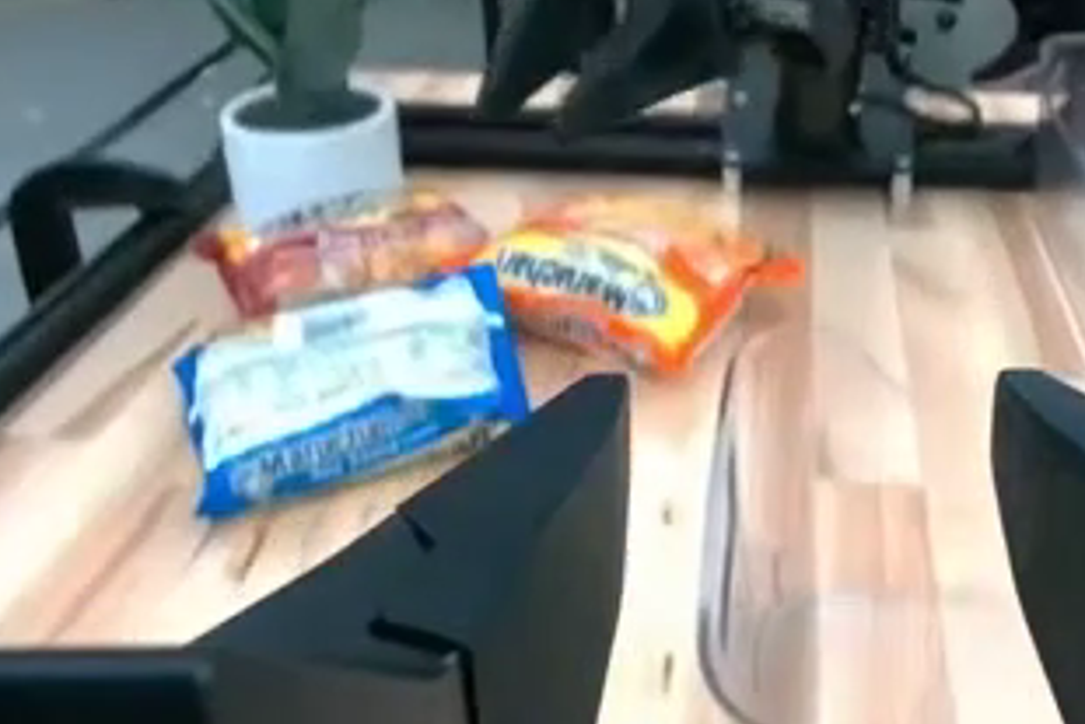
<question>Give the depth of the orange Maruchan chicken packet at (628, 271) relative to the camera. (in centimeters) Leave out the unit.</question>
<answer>56.8</answer>
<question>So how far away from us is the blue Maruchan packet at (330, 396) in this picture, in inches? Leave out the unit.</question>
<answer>18.6</answer>
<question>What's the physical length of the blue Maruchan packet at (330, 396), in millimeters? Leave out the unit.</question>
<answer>138</answer>
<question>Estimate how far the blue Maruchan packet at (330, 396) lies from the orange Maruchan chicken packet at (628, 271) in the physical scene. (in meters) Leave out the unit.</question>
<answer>0.159</answer>
